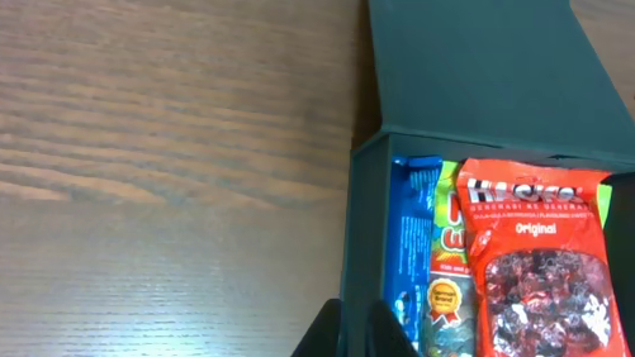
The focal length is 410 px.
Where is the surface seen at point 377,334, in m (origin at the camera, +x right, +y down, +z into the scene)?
(0.011, 0.028, 0.073)

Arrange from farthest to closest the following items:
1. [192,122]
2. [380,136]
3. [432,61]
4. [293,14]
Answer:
[293,14] > [192,122] > [432,61] > [380,136]

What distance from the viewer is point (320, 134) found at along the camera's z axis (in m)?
0.314

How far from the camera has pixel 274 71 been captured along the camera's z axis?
1.029 feet

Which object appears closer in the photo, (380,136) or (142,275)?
(380,136)

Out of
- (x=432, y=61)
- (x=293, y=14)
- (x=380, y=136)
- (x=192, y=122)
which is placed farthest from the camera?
(x=293, y=14)

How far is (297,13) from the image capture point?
0.322m

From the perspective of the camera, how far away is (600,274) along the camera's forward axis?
0.874 feet

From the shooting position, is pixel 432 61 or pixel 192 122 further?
pixel 192 122

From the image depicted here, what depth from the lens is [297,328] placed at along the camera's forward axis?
0.968 ft

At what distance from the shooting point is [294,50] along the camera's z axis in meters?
0.318

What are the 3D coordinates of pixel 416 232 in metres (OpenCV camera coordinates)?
(0.067, 0.036, 0.271)

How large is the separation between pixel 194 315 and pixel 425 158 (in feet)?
0.622

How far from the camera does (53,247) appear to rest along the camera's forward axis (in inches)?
10.97

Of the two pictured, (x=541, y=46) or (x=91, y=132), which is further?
(x=541, y=46)

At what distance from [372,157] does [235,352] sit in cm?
16.3

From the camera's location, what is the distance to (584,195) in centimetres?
28.9

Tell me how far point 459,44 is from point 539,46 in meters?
0.074

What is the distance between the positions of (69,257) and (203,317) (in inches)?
3.68

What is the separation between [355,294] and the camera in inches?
10.68

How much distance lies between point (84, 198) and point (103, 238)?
0.097ft

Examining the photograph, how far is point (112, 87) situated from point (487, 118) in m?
0.253

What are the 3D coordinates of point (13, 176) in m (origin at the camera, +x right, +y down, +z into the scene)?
(-0.194, -0.001, 0.280)
